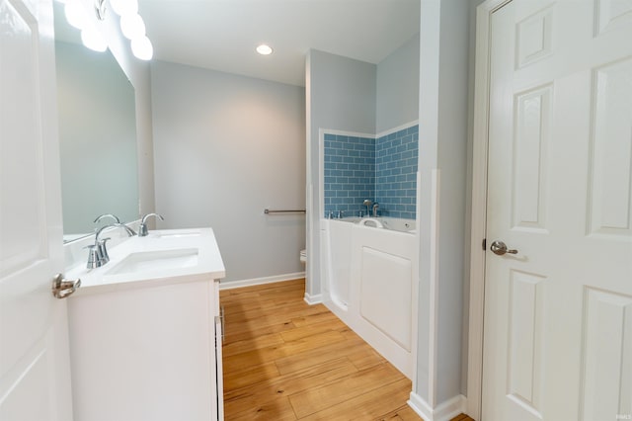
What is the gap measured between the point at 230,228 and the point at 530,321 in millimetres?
2772

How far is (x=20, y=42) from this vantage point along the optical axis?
558 mm

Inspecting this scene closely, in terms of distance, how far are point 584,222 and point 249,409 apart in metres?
1.72

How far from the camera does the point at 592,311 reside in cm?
88

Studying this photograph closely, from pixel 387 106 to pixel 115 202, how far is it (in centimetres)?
253

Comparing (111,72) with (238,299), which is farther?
(238,299)

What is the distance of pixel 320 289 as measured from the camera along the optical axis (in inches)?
102

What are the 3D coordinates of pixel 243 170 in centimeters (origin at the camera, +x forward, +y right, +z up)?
(302, -90, 49)

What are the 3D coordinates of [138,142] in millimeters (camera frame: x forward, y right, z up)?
(1986, -1441, 550)

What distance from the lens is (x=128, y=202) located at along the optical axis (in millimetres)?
1723

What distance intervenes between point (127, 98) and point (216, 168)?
3.93 ft

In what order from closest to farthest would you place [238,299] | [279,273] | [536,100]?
[536,100] < [238,299] < [279,273]

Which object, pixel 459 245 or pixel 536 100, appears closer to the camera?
pixel 536 100

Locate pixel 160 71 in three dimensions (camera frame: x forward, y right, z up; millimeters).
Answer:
(2639, -1680, 1498)

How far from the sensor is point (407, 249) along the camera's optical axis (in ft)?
4.86

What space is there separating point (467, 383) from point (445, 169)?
111cm

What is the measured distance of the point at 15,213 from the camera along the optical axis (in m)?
0.53

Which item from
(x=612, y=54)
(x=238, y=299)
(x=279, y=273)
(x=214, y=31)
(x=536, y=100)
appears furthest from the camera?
(x=279, y=273)

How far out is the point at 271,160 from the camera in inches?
124

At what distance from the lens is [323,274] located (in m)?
2.57

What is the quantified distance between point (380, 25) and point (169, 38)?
1.93 meters

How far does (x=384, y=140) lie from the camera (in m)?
2.68

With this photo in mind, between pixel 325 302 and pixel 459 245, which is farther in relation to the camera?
pixel 325 302
